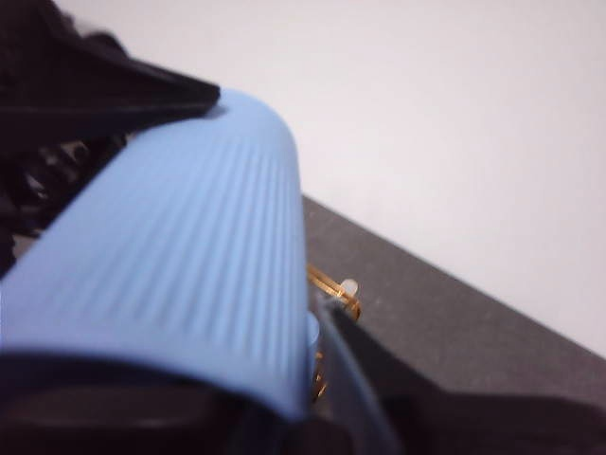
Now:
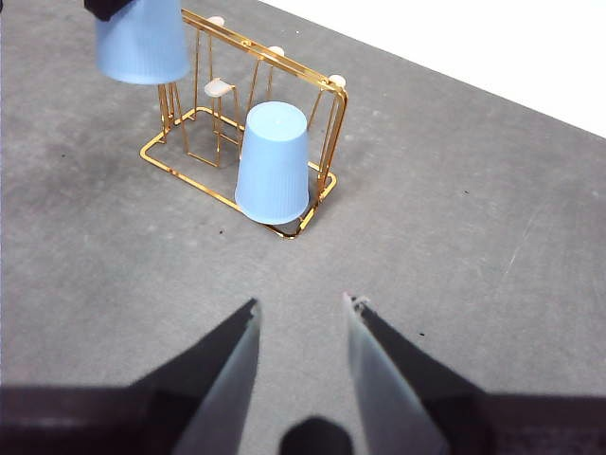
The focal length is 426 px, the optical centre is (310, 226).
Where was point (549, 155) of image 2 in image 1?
[546, 370]
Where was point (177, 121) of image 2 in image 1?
hidden
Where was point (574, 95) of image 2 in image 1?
[566, 311]
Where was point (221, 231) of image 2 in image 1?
hidden
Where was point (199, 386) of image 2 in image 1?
on the gripper
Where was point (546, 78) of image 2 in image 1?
[540, 292]
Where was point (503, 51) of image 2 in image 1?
[500, 262]
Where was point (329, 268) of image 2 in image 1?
out of view
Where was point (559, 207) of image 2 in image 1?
hidden
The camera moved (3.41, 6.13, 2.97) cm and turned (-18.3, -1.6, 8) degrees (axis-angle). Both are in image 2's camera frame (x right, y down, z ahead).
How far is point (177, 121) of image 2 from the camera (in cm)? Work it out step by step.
Same point in image 1: hidden, so can't triangulate
Depth by eye ≈ 57.8 cm
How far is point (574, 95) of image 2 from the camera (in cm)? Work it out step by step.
Same point in image 1: (566, 311)
Lens distortion: small
Without the rotation = (566, 311) rotated by (18.3, 1.6, -8) degrees = (583, 136)
Shift in y = 136 - 95 = 41 px
Pixels from centre = 136 - 226 = -90 px
Depth = (focal length · move down - pixels from centre · move ahead) / shift = (426 · 6.13 - (-90) · 2.97) / 41 = (2611.38 - (-267.3)) / 41 = 2878.68 / 41 = 70.2 cm
